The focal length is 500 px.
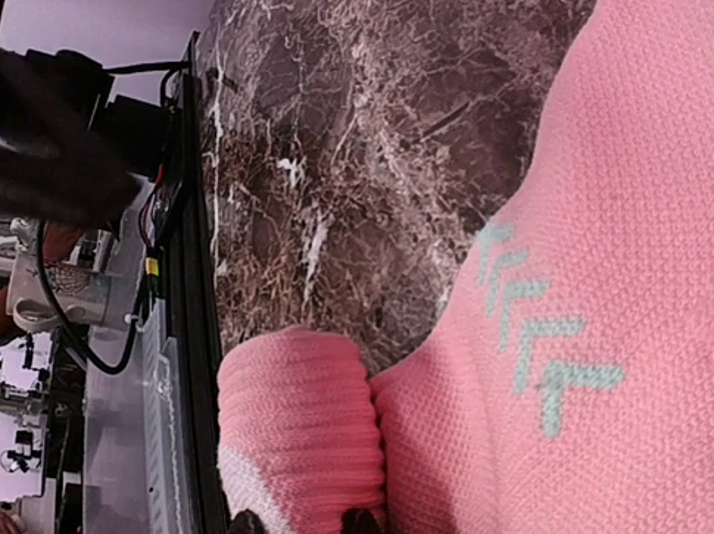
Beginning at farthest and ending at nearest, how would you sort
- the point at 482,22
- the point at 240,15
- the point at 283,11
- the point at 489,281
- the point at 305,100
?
the point at 240,15 > the point at 283,11 > the point at 305,100 > the point at 482,22 > the point at 489,281

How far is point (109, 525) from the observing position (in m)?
0.367

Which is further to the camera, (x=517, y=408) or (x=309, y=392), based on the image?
(x=309, y=392)

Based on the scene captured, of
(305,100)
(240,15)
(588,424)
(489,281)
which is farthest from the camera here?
(240,15)

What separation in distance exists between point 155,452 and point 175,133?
9.46 inches

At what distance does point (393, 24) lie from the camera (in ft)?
0.477

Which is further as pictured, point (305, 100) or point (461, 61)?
point (305, 100)

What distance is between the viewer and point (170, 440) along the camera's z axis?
0.243 meters

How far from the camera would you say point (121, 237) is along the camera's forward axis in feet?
1.923

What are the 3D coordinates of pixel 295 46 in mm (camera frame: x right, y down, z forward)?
(-26, -100, 213)

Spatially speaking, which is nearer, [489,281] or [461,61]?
[489,281]

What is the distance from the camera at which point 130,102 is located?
0.370 meters

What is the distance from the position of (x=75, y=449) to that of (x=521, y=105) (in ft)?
2.427

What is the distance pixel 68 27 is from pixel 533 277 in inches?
25.14

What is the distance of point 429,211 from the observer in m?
0.117

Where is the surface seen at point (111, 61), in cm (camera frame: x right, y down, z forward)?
(-30.5, -26.5, 54.9)

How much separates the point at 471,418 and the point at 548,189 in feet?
0.133

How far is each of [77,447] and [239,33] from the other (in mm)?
613

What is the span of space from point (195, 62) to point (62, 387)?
299.8cm

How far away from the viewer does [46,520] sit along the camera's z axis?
722mm

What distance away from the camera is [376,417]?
9.8cm

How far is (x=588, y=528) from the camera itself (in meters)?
0.051

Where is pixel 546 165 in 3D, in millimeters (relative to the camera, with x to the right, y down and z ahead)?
(31, -16, 76)
